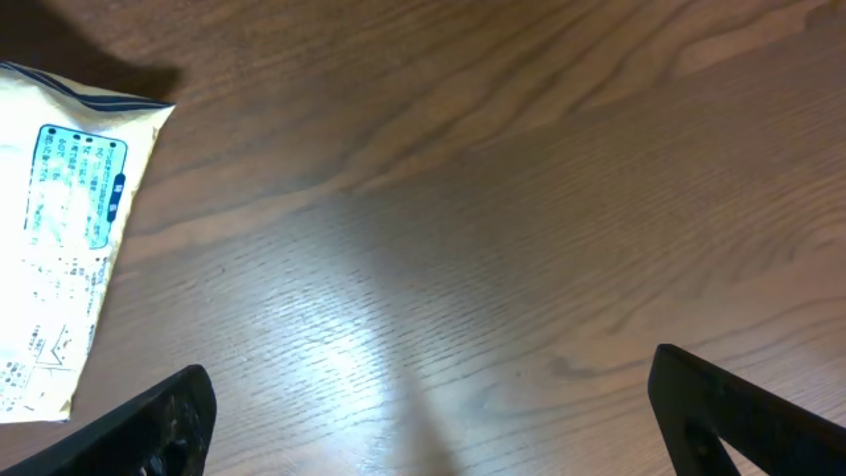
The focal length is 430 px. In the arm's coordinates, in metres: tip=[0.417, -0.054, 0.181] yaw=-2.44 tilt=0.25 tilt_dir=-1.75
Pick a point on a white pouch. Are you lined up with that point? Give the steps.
White pouch: at (77, 130)
Where the gripper would land: (364, 213)
Offset right in the image ≈ -0.132 m
Offset up in the image ≈ 0.053 m
Image right, in the arm's axes = (cos(yaw), sin(yaw)) = (cos(-2.44), sin(-2.44)) = (-0.764, -0.645)
Image up, in the arm's axes = (-sin(yaw), cos(yaw)) = (0.645, -0.764)
Move = offset right × image right + offset up × image up = -0.132 × (-0.764, -0.645) + 0.053 × (0.645, -0.764) = (0.135, 0.045) m
New position = tip + move = (0.417, -0.054) + (0.135, 0.045) = (0.552, -0.009) m
Distance to move = √(0.135² + 0.045²) = 0.142 m
Lined up (within 0.02 m)? 0.142 ≥ 0.02, so no
